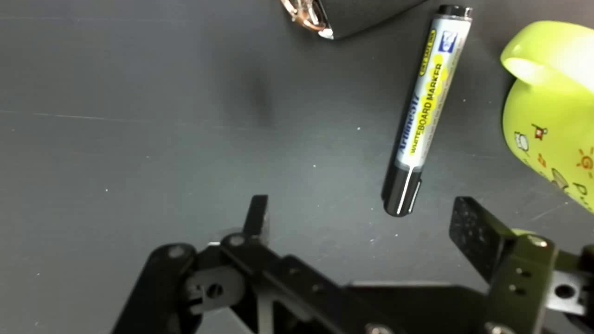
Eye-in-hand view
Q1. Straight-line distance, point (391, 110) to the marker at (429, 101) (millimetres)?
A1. 27 mm

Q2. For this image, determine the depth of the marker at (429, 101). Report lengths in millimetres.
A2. 192 mm

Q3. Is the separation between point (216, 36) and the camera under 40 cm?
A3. yes

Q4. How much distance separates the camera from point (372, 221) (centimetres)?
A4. 25 cm

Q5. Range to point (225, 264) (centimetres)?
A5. 11 cm

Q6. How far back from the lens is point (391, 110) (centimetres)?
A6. 21 cm

